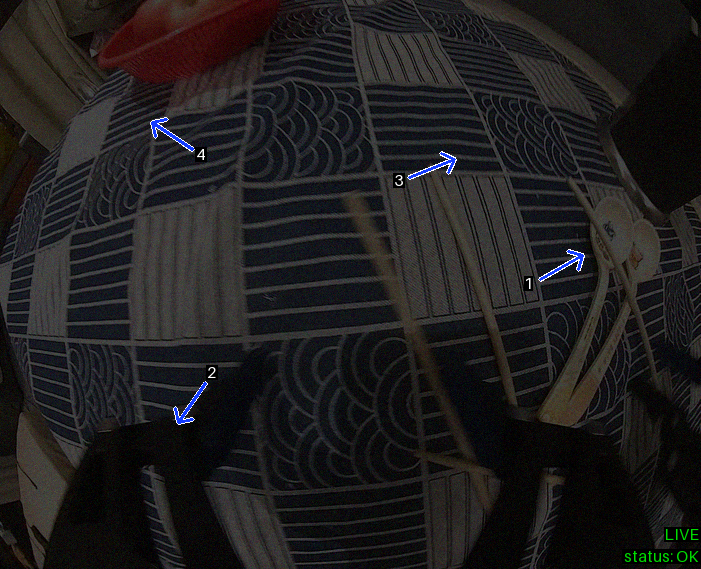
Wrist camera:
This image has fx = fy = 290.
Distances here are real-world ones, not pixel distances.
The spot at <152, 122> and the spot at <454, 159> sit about 20.8 centimetres from each other.
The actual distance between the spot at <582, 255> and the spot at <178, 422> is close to 20.7 centimetres.
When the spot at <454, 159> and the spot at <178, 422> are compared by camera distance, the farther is the spot at <454, 159>.
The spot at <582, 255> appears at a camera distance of 12.9 centimetres.
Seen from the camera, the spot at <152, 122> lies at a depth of 14.8 centimetres.
